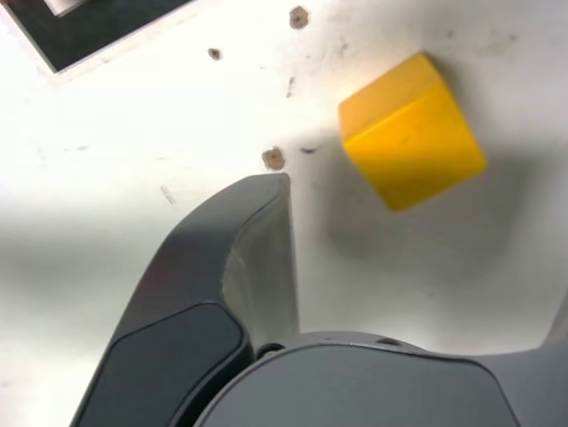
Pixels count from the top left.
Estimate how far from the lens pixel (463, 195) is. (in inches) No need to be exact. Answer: 8
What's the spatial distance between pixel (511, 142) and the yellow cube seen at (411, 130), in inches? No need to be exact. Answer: 3
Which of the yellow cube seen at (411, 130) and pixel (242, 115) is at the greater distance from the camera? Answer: pixel (242, 115)
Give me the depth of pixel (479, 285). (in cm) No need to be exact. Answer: 24
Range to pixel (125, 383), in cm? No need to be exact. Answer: 6
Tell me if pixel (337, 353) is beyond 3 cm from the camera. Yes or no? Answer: Yes.
